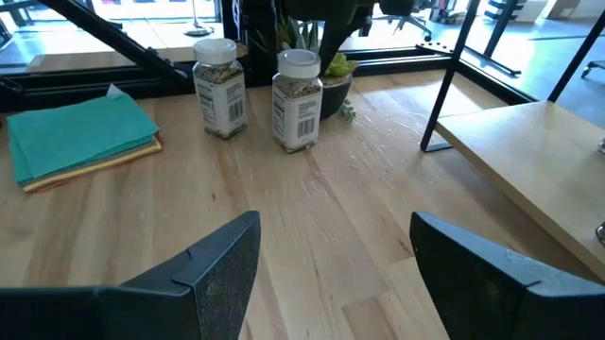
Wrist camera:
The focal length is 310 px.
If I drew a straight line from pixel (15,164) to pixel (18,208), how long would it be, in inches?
I get 1.9 in.
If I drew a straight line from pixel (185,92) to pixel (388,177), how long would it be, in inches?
I get 12.4 in.
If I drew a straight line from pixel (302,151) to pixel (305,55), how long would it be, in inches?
I get 4.4 in.
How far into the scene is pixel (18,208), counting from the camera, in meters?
Somewhere near 0.277 m.
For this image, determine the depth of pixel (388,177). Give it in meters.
Depth: 0.345 m.
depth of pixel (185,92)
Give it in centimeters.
Around 45.0 cm.
